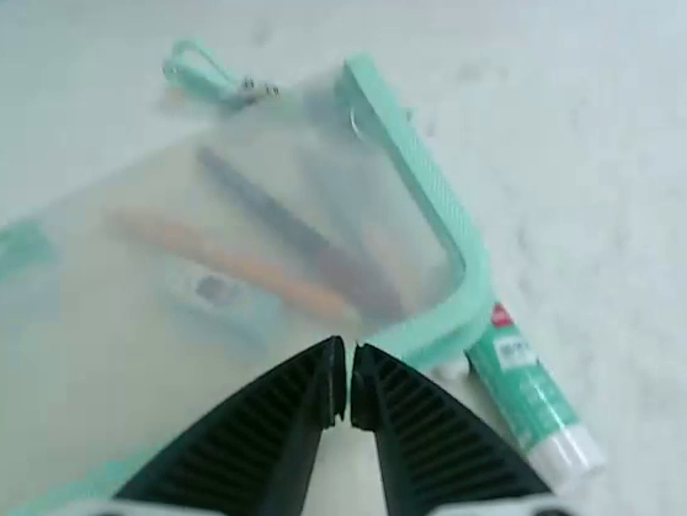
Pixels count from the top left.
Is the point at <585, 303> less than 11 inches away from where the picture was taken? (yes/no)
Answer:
yes
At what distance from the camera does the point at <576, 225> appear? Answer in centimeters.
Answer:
I'd say 22.3 centimeters.
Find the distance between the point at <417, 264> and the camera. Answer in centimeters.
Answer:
22.8 centimeters from the camera.
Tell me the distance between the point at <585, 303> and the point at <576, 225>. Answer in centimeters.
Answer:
It comes to 3.6 centimeters.
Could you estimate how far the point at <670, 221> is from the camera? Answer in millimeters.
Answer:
The camera is 216 millimeters from the point at <670, 221>.
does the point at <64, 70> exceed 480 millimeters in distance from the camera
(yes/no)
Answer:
no
